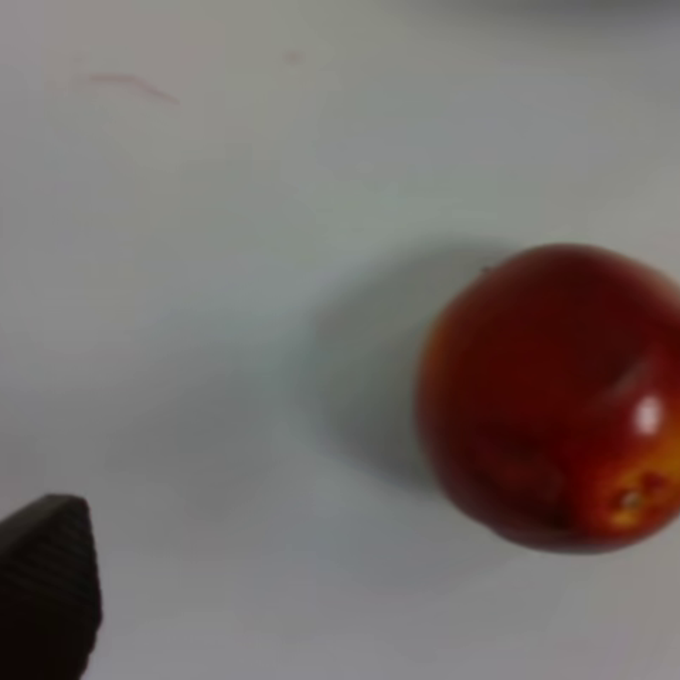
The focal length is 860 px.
Measured sideways from the fingers, the position of the apple is 2.7 centimeters right.
In the pointing direction, the distance still to close between the jaws and the apple is 4.2 centimeters.
Measured in the wrist cam image, the apple's vertical distance from the end effector's aim line is 0.7 centimeters up.
